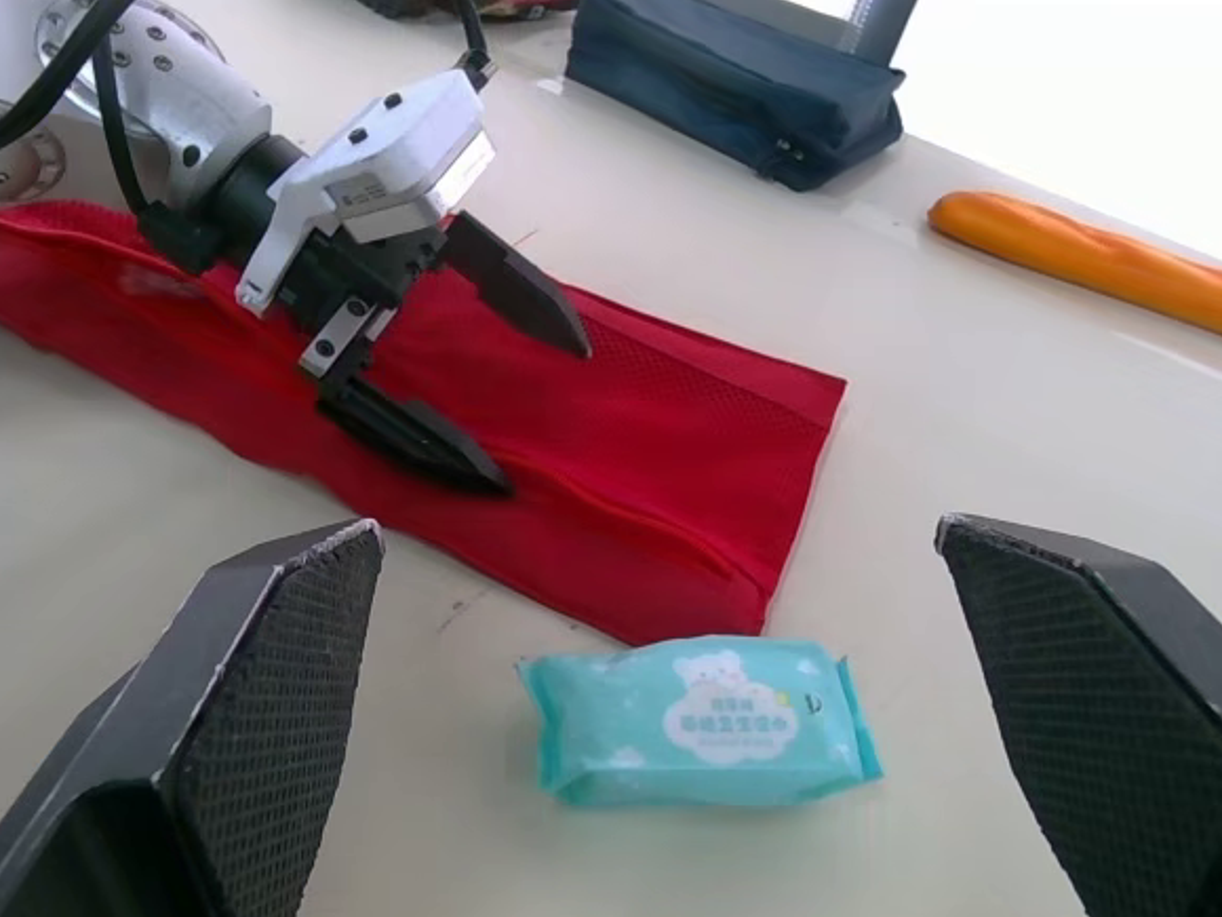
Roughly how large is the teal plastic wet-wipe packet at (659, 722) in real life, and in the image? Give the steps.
Real size ~ 9.5 cm
Opposite edges: (544, 722), (862, 722)
Size in pixels = 862 - 544 = 318 px
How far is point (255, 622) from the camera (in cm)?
6.8
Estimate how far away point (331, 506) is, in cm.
28.1
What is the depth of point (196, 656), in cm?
6.5
